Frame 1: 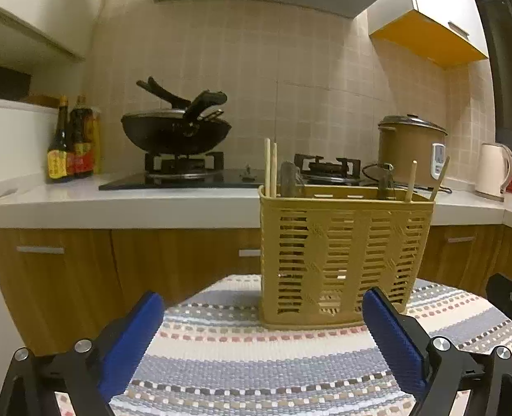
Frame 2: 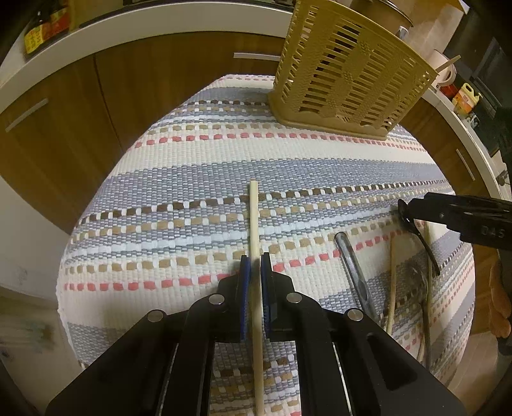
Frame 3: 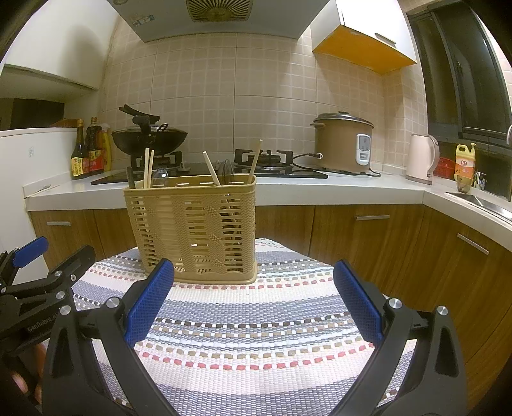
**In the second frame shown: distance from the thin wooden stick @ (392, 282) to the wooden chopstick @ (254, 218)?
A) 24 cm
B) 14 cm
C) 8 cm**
B)

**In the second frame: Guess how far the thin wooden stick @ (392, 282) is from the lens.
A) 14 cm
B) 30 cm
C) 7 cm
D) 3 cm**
A)

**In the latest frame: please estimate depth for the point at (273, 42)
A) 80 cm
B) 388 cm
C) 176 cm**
A)

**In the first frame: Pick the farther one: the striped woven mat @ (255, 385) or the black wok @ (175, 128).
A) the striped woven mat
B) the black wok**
B)

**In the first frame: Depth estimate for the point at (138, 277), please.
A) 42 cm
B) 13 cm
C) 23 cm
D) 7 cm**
A)

